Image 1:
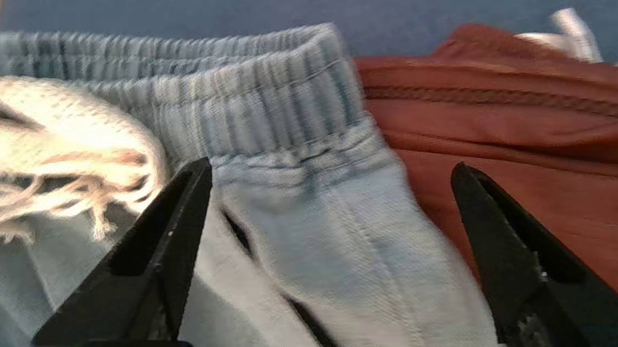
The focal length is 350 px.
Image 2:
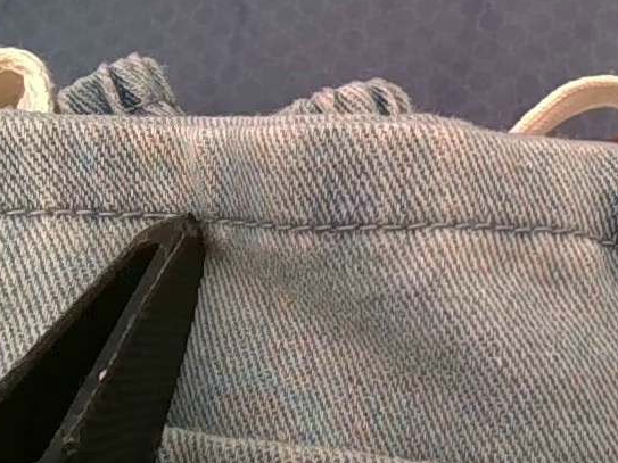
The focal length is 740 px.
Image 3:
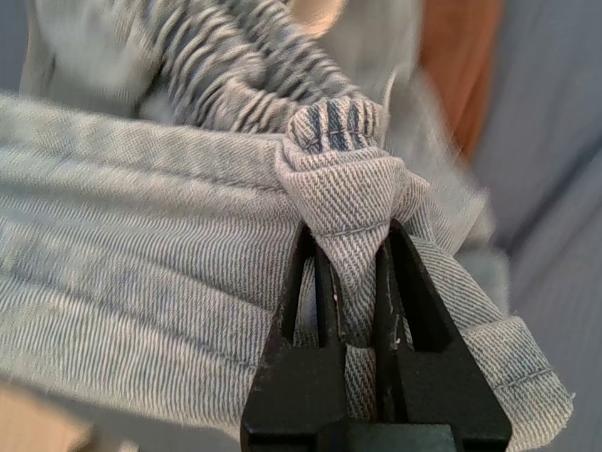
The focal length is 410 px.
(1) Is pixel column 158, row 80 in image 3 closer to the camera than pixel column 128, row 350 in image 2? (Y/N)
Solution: N.
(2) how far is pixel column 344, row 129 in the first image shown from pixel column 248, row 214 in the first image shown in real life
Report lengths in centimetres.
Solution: 5.6 cm.
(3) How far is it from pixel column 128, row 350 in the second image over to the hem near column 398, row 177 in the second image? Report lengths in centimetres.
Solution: 4.3 cm.
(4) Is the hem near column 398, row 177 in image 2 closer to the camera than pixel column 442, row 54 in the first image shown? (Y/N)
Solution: Y.
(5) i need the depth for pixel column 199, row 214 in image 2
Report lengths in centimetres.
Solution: 11.1 cm.
